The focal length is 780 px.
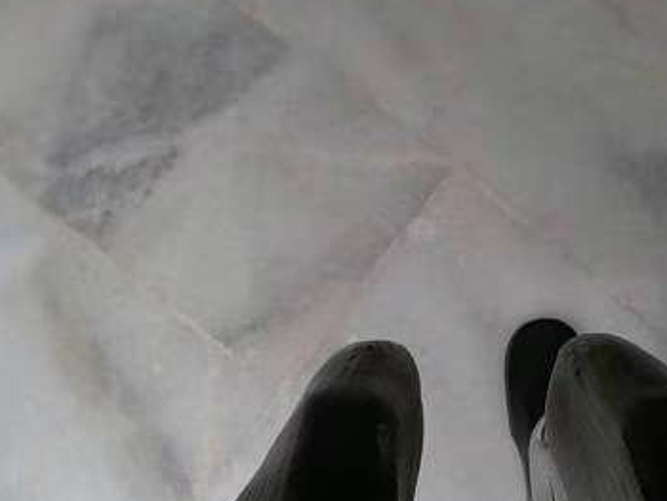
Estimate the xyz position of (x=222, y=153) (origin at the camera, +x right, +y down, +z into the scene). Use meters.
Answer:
(-0.094, -0.082, 0.694)

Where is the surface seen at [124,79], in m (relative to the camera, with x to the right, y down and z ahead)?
(-0.181, -0.149, 0.720)

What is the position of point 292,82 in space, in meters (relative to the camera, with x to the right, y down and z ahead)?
(-0.033, -0.142, 0.686)

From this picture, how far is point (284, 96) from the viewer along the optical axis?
68.6 centimetres

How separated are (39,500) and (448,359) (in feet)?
1.27

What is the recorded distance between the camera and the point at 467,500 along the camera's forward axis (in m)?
0.62

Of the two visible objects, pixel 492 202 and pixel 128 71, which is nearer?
pixel 492 202

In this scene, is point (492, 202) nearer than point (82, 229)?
Yes

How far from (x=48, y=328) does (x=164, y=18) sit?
0.959ft

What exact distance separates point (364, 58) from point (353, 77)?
19 millimetres

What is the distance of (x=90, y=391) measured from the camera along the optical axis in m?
0.70

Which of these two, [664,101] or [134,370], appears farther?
[134,370]

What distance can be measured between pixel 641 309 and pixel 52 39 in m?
0.57

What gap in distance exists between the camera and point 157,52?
28.17 inches

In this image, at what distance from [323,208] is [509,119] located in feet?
0.57

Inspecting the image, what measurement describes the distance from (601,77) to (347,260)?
26.0 cm

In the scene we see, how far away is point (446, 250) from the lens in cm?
64.3

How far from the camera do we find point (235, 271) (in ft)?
2.24

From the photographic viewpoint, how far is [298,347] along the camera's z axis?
0.66 metres

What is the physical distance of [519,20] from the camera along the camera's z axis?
64.9 cm

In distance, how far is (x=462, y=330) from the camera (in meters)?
0.63
